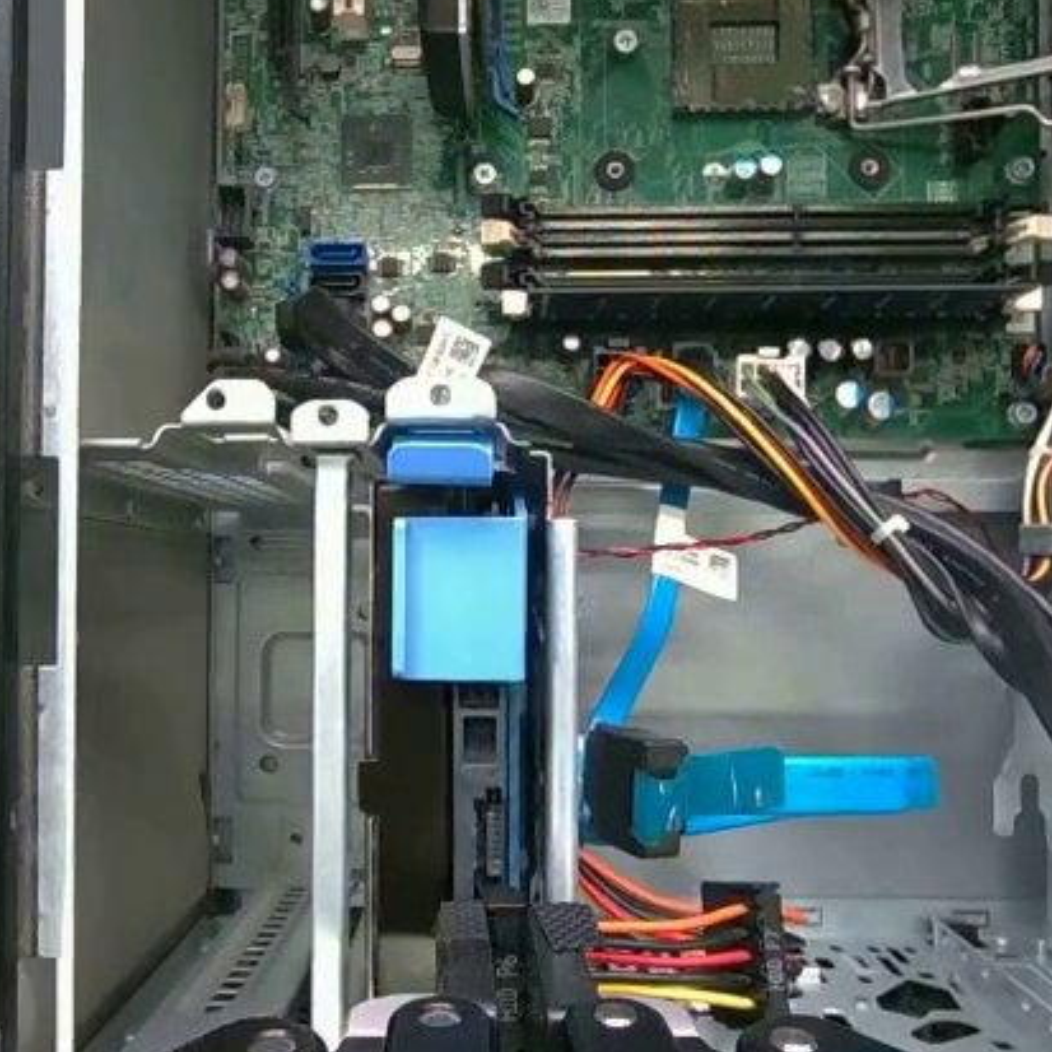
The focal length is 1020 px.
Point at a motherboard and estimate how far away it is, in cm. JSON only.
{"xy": [584, 149], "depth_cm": 30.1}
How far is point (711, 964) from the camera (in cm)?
16.8
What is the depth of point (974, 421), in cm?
29.5
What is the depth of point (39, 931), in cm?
15.3
